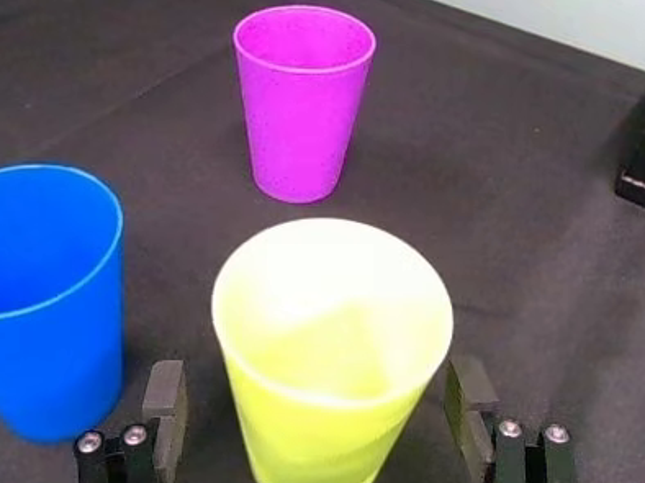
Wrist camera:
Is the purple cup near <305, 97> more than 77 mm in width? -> No.
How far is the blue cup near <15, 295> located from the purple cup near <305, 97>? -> 139 mm
